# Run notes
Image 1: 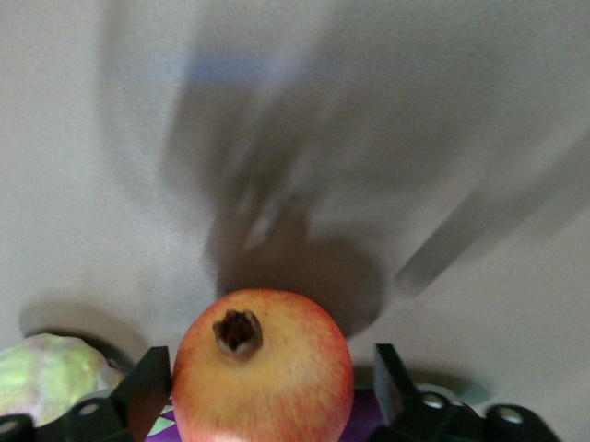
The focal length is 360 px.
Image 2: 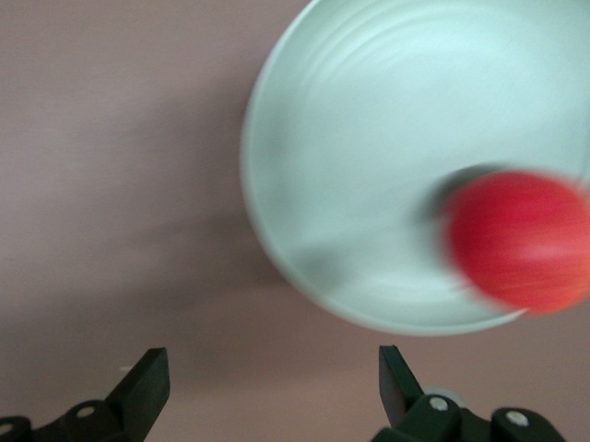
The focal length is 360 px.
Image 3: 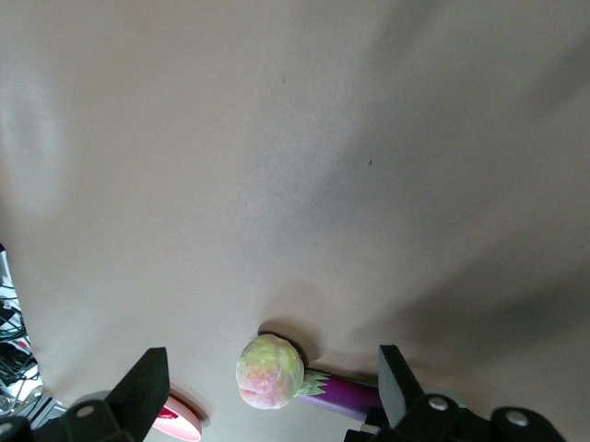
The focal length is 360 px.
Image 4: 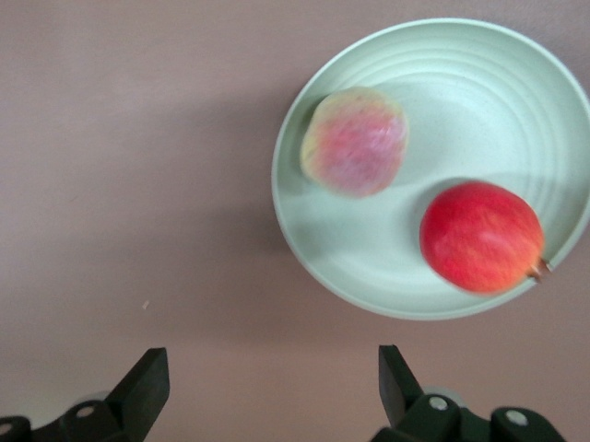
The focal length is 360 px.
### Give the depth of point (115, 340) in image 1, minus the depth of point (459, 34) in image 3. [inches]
1.3 in.

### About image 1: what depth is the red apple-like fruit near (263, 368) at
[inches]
5.0 in.

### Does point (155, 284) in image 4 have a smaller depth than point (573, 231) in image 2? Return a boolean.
False

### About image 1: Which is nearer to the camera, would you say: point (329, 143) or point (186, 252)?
Point (329, 143).

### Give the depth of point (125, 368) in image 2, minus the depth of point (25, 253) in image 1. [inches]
6.4 in.

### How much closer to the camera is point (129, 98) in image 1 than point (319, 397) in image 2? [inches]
7.6 in.

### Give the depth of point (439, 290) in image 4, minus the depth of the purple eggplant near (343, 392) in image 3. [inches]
-3.9 in.

